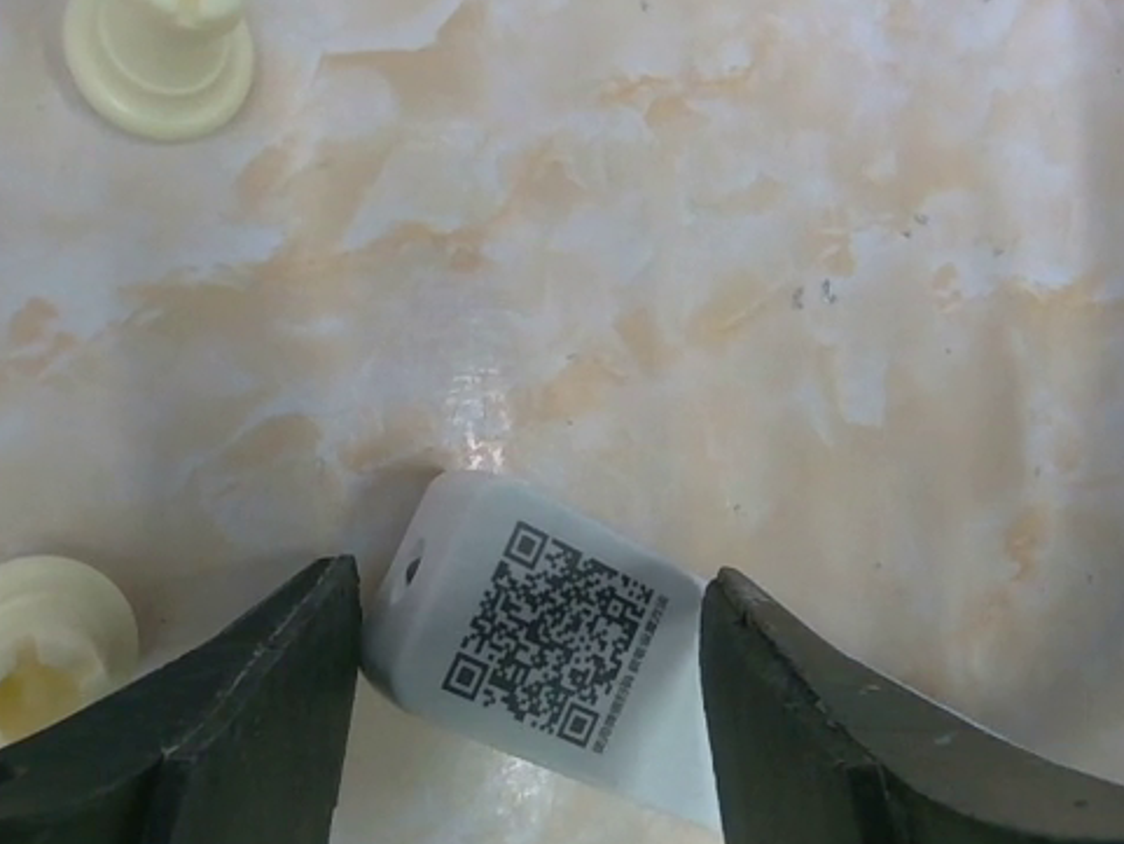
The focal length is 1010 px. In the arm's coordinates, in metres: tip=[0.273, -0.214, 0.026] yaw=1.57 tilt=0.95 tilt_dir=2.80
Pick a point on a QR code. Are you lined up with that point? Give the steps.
QR code: at (566, 620)
Where the gripper would land, going straight down: (523, 594)
Offset right in the image ≈ 0.004 m
Offset up in the image ≈ -0.004 m
Image right, in the arm's axes = (cos(yaw), sin(yaw)) = (cos(1.57), sin(1.57)) = (0.001, 1.000)
Image up, in the arm's axes = (-sin(yaw), cos(yaw)) = (-1.000, 0.001)
Move = offset right × image right + offset up × image up = 0.004 × (0.001, 1.000) + (-0.004) × (-1.000, 0.001) = (0.004, 0.004) m
New position = tip + move = (0.273, -0.214) + (0.004, 0.004) = (0.277, -0.210) m
Length of the move = √(0.004² + 0.004²) = 0.006 m
Lined up (within 0.02 m)? 0.006 < 0.02, so yes
